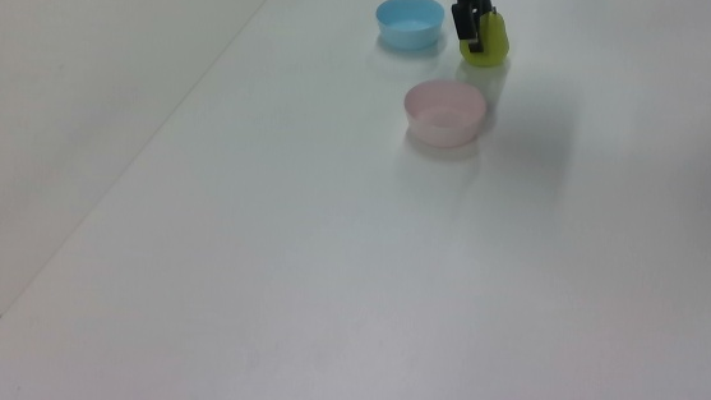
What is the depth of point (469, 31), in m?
1.16
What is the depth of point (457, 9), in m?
1.14
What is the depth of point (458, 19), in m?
1.14
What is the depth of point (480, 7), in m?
1.16
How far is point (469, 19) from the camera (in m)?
1.14
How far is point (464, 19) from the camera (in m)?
1.14
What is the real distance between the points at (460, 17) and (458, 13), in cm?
0.7
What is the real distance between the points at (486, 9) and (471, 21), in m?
0.13
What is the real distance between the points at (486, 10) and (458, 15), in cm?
13.8
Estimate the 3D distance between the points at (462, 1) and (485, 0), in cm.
12.0
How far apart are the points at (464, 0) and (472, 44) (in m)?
0.08
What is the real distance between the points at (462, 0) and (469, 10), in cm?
2.3
